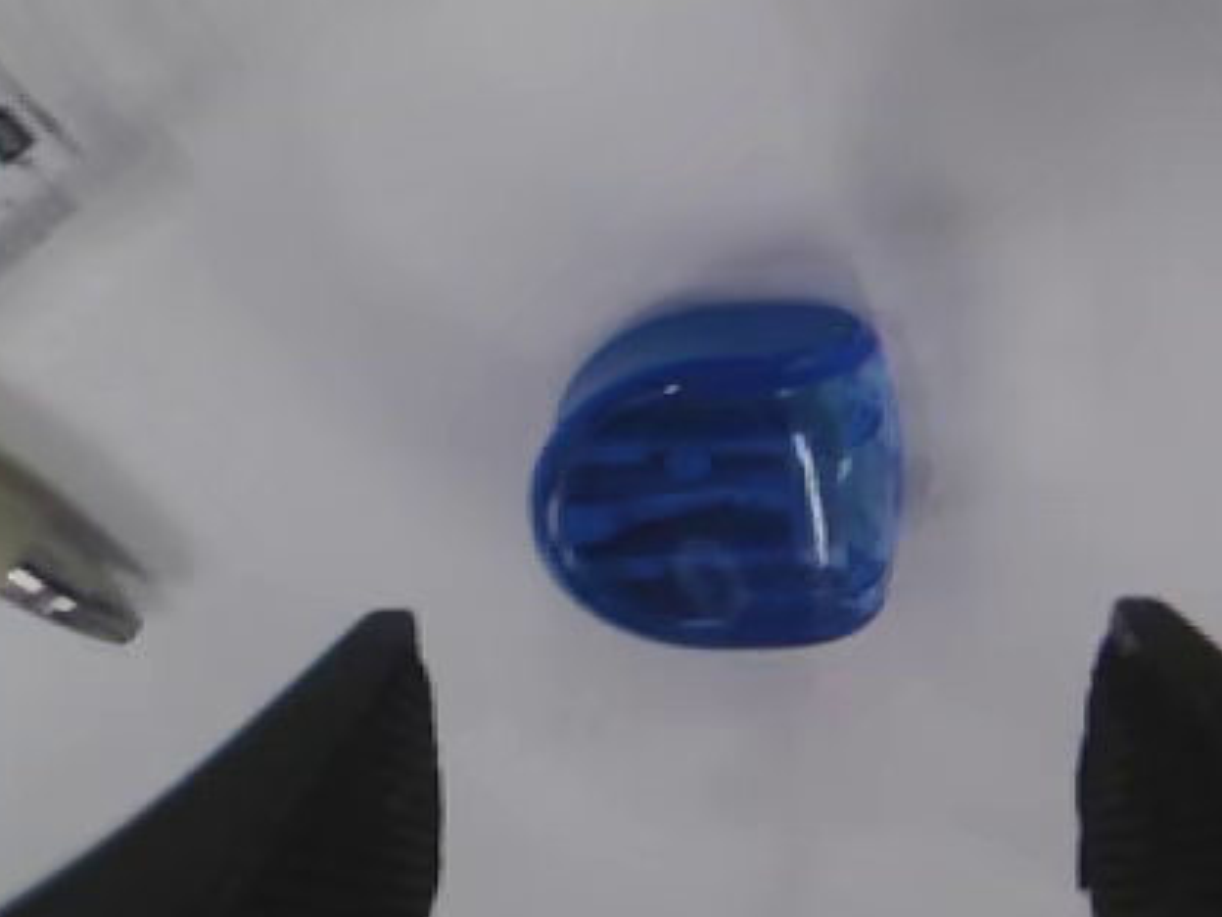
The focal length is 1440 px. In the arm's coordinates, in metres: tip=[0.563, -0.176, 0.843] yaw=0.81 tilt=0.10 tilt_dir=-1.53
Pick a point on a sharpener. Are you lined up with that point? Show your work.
Sharpener: pixel (715, 471)
Spot straight below the gripper: (769, 426)
Gap right in the picture ≈ -0.006 m
Gap up in the picture ≈ -0.007 m
Picture right, in the arm's axes = (cos(yaw), sin(yaw)) = (cos(0.81), sin(0.81)) = (0.689, 0.724)
Picture up, in the arm's axes = (-sin(yaw), cos(yaw)) = (-0.724, 0.689)
Move = gap right × picture right + gap up × picture up = -0.006 × (0.689, 0.724) + (-0.007) × (-0.724, 0.689) = (0.001, -0.009) m
Goal = tip + move = (0.563, -0.176) + (0.001, -0.009) = (0.564, -0.185) m
Length of the move = √(0.001² + (-0.009)²) = 0.009 m
Lined up (within 0.02 m)? 0.009 < 0.02, so yes
